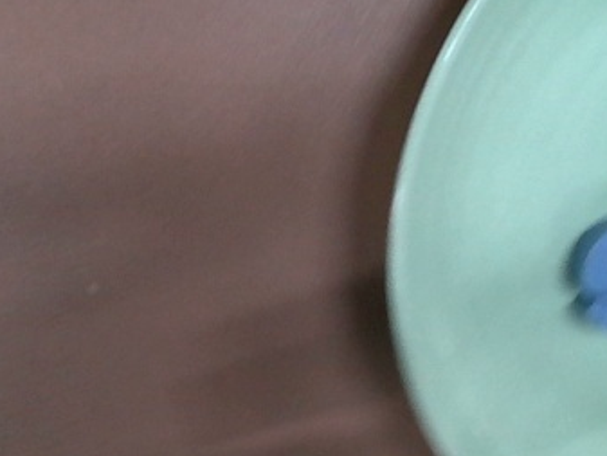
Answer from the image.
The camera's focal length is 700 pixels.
**What's the camera depth reading for the point at column 24, row 442?**
19.2 cm.

**Work out how far the point at column 285, row 379 is from the camera's viewpoint.**
19.1 cm.

**please estimate depth for the point at column 69, row 253**
18.1 cm.

**How far is the point at column 364, row 373 located from the point at column 69, row 253?**
8.6 cm.

**Looking at this photo, what's the depth of the point at column 103, row 58?**
17.1 cm.

**How far is the point at column 285, row 379 away from the point at column 24, row 442?**
7.8 cm.

**Camera-to-point at column 364, row 373 range?**
19.1 cm.

